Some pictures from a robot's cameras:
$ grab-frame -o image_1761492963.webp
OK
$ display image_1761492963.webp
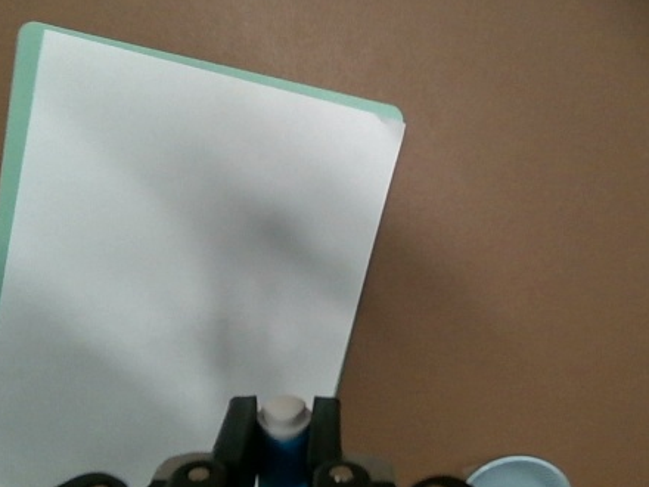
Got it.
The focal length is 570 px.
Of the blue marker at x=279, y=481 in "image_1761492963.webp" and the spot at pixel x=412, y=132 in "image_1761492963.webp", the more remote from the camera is the spot at pixel x=412, y=132 in "image_1761492963.webp".
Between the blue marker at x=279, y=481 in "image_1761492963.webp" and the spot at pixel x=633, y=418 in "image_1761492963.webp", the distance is 315 mm.
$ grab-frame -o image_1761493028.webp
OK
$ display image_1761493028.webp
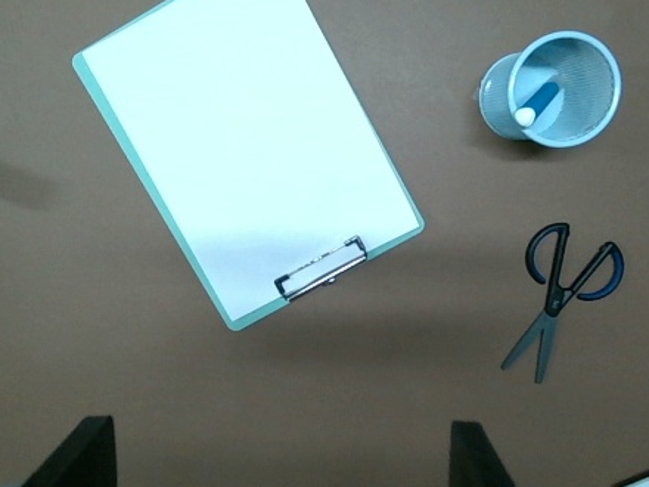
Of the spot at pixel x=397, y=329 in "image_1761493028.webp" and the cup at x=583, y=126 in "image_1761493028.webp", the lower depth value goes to the cup at x=583, y=126 in "image_1761493028.webp".
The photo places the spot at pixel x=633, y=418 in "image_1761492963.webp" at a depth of 376 mm.
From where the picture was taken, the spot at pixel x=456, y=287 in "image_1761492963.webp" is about 352 mm away.
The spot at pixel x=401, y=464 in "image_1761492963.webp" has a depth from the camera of 377 mm.
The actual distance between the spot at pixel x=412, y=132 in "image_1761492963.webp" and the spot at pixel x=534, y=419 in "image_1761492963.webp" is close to 204 mm.
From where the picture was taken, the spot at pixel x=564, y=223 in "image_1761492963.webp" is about 347 mm away.
